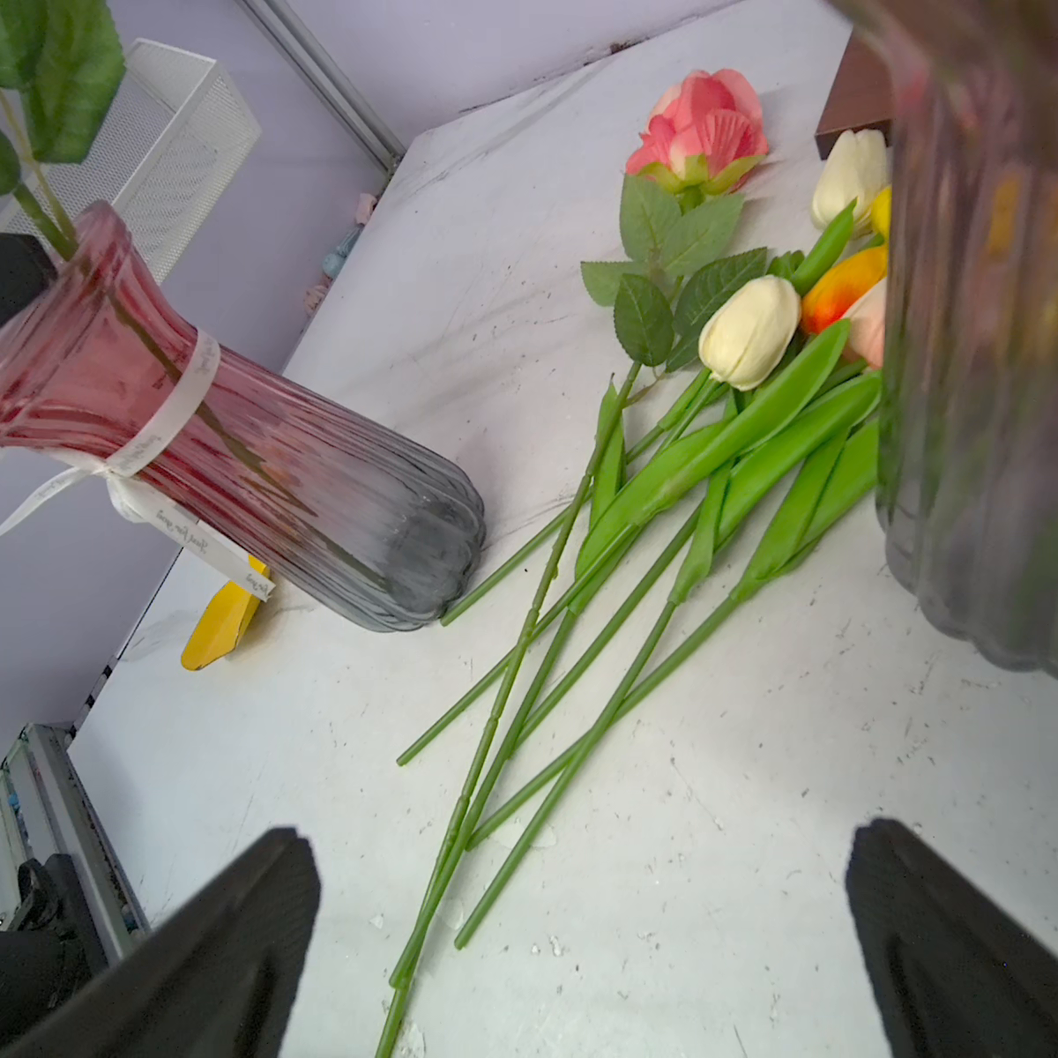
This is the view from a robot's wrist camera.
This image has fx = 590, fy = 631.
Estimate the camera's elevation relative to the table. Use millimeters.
237 mm
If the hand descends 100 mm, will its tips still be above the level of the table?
yes
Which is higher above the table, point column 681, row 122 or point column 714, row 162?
point column 681, row 122
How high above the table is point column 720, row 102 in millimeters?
42 mm
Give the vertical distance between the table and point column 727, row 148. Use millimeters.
27 mm
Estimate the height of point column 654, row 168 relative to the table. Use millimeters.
38 mm
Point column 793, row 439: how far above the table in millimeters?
23 mm
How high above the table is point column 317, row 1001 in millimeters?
0 mm
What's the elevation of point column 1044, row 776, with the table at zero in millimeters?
0 mm
